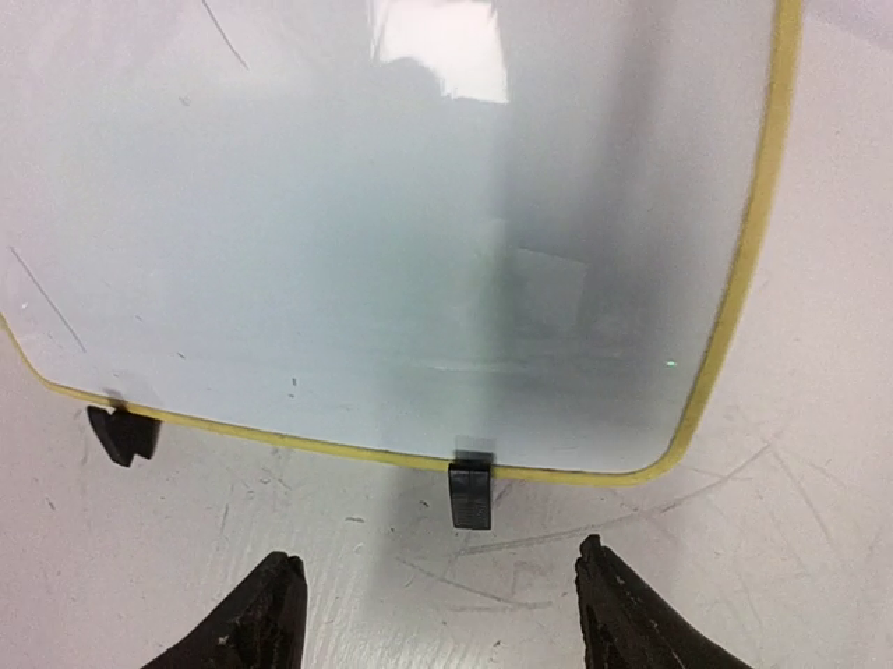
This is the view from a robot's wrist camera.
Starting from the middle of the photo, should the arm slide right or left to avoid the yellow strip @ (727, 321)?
Left.

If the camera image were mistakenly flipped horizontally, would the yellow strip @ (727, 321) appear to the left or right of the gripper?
Left.

